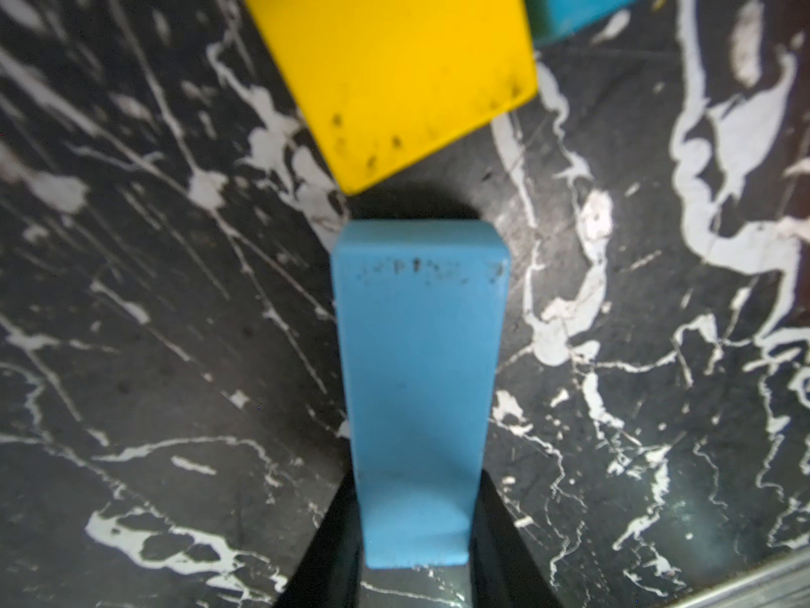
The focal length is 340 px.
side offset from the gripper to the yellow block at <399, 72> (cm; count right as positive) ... -0.2
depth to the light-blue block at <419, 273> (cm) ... 5.4
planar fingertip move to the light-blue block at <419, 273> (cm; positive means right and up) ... (+0.0, +6.7)
